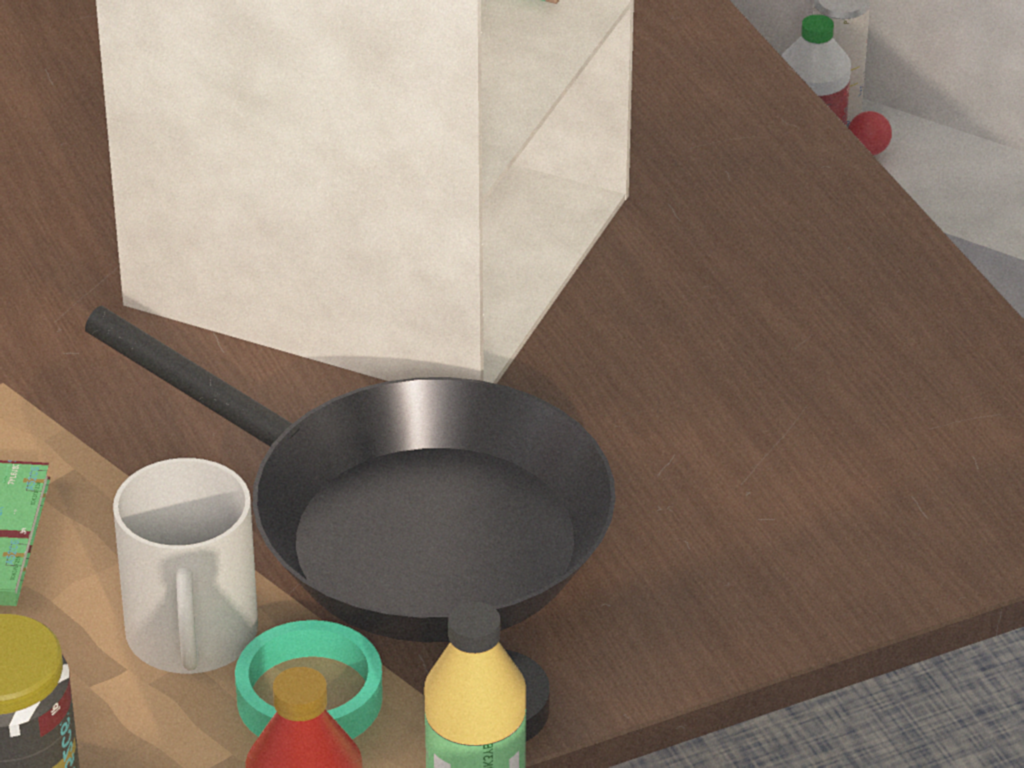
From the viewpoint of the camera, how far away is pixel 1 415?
2.48m

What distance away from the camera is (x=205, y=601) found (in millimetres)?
2248

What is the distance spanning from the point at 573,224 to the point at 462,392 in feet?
0.82

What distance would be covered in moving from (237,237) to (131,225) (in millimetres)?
87

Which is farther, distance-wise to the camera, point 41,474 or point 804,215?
point 804,215

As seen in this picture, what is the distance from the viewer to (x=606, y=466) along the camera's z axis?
2.37 m

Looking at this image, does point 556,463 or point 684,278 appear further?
point 684,278

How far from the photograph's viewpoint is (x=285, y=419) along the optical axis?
2411 mm

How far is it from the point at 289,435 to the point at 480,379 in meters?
0.15

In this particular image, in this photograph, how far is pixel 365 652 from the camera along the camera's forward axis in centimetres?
226.5

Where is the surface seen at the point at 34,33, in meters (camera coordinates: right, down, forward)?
(-0.382, -0.280, 2.846)

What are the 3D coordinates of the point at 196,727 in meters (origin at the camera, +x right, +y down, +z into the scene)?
(-0.199, 0.217, 2.247)

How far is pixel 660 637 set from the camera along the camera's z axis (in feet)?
7.58

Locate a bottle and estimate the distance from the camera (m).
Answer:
(475,697), 2.069 m

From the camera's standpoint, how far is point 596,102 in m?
2.63

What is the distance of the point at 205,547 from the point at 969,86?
55.29 inches

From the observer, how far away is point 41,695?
2066 mm

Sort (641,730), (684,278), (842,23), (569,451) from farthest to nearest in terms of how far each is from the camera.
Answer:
(842,23) → (684,278) → (569,451) → (641,730)
